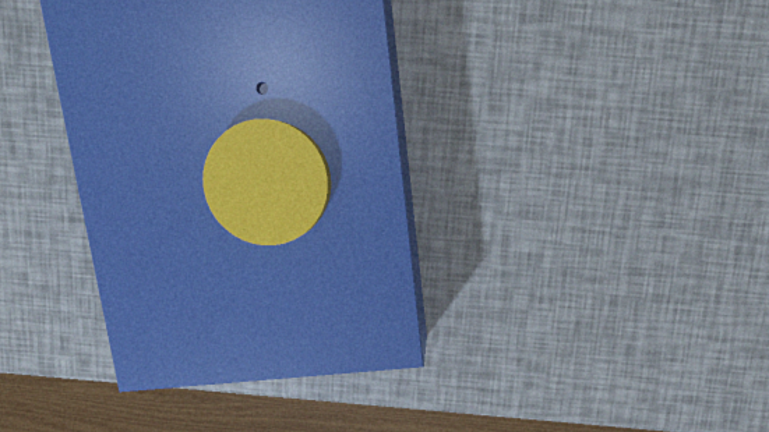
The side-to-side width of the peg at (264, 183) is 2 in.
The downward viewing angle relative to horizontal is 81°.
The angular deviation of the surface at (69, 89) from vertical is 90°.
